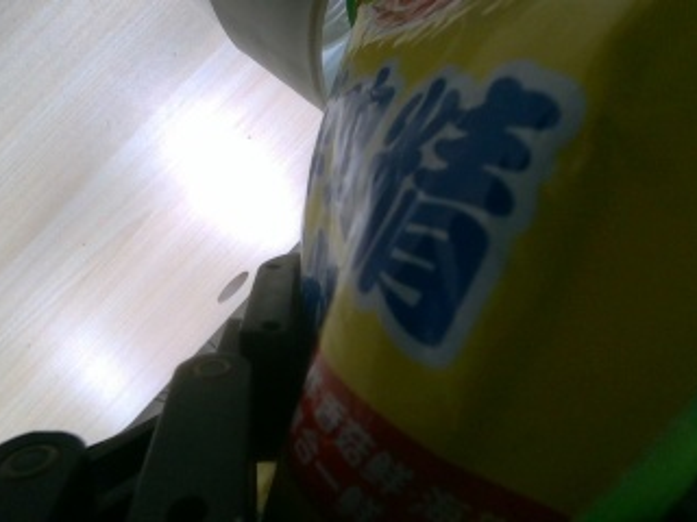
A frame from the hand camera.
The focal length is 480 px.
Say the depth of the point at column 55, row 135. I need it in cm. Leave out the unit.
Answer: 20.5
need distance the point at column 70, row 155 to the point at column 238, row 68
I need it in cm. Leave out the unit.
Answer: 10.6
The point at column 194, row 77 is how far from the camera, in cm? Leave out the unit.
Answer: 24.7
